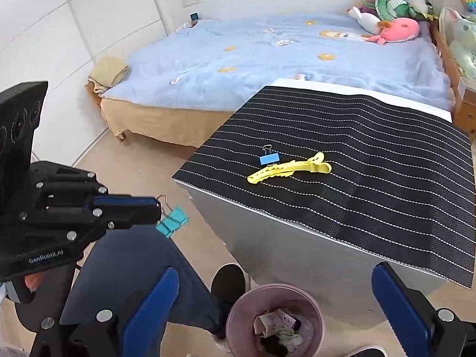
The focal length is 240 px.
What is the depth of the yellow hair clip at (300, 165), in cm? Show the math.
Actual size ≈ 9.2 cm
Edges: (255, 172), (326, 162)
Size in pixels = √((326 − 255)² + (172 − 162)²) = 72 px
Depth = focal length × actual size ÷ size in pixels = 240 × 9.2 ÷ 72 = 30.7 cm
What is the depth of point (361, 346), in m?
0.537
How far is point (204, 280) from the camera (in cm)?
75.0
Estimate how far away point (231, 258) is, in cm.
78.2
